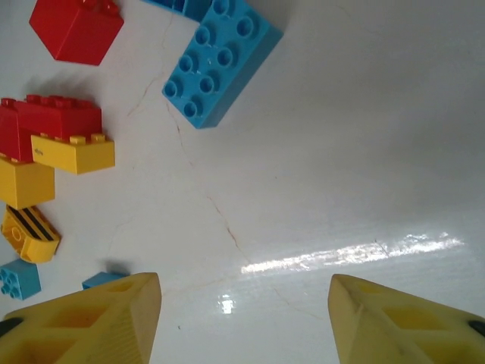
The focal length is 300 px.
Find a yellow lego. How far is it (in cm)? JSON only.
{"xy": [79, 155], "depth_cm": 19.5}
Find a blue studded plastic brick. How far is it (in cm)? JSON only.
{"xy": [233, 41], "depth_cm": 14.1}
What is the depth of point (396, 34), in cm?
12.8
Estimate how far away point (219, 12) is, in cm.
13.9
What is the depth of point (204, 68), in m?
0.151
